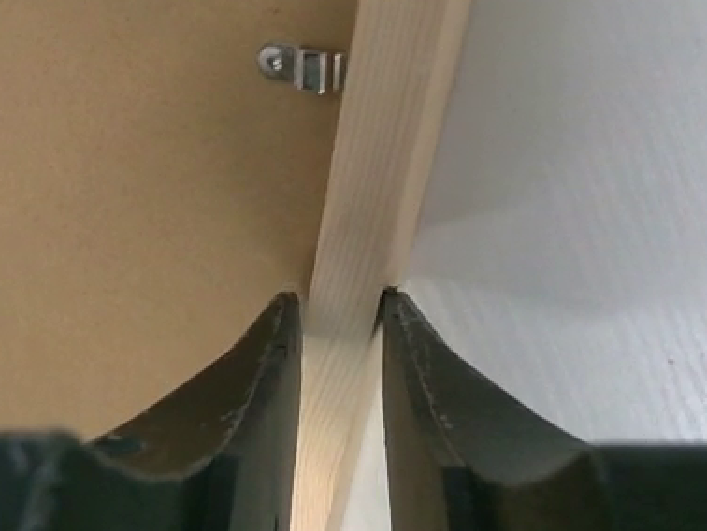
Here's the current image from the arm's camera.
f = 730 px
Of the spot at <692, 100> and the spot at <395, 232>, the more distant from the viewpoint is the spot at <395, 232>.
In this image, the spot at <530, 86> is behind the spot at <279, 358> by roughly 27 millimeters.
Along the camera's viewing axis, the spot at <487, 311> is 160 millimeters out.
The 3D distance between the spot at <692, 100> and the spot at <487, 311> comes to 61 millimeters.
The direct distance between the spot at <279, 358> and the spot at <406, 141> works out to 54 millimeters.
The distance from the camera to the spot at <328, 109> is 138 millimeters.
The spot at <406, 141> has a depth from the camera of 138 millimeters.
